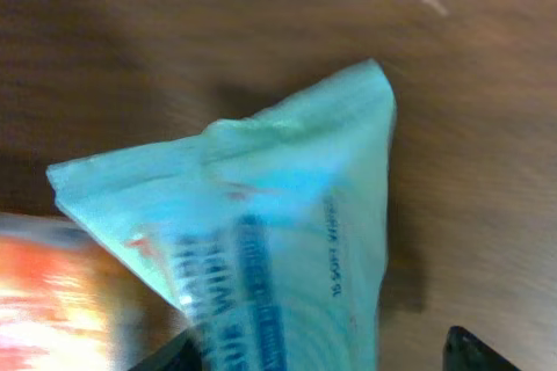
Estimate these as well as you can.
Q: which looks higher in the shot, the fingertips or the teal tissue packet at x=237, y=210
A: the teal tissue packet at x=237, y=210
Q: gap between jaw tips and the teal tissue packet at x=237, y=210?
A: 4.1 cm
